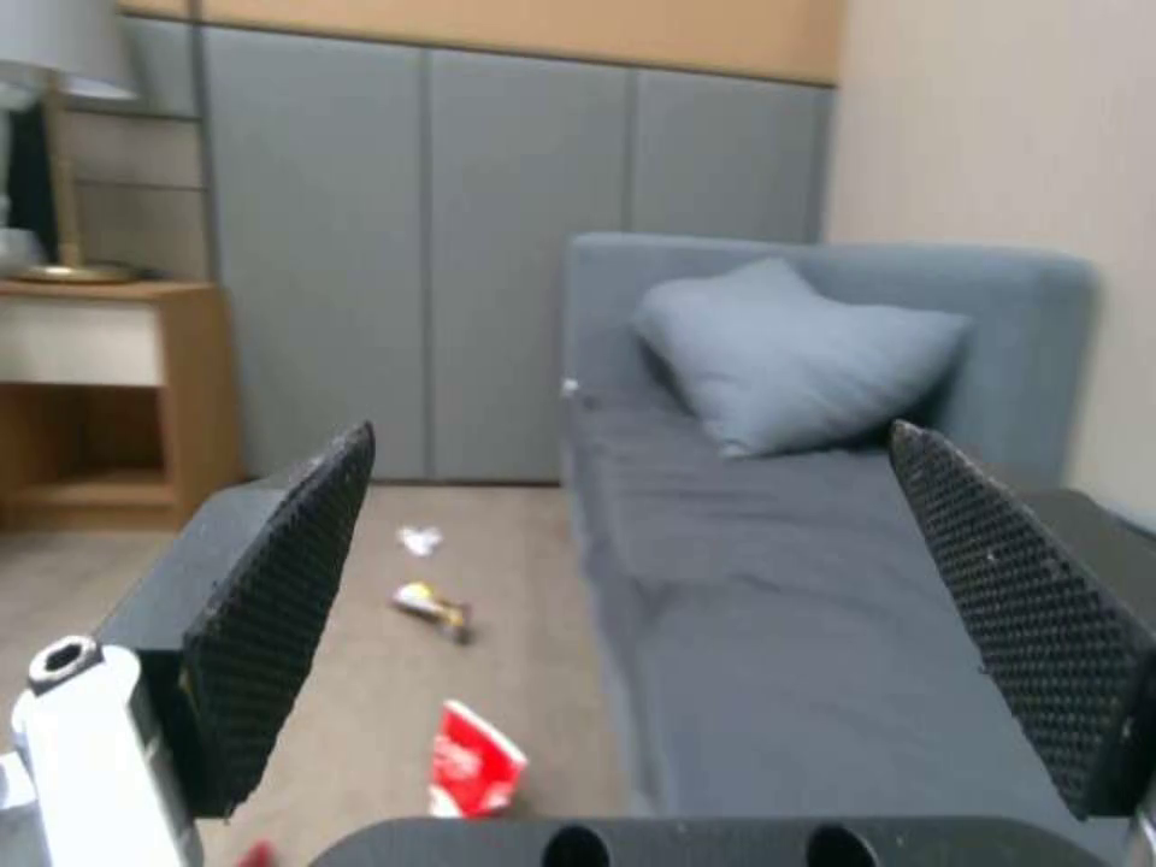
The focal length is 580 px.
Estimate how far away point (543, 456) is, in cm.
177.0
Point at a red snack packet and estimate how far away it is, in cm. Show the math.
Pixel: (476, 768)
Edges: (432, 755), (518, 778)
Apparent size = √((518 - 432)² + (778 - 755)²) = 89 px
Real size ≈ 11.1 cm
Depth = focal length · real size / apparent size = 580 · 11.1 / 89 = 72.3 cm
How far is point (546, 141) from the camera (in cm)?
158.6
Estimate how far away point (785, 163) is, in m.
1.657
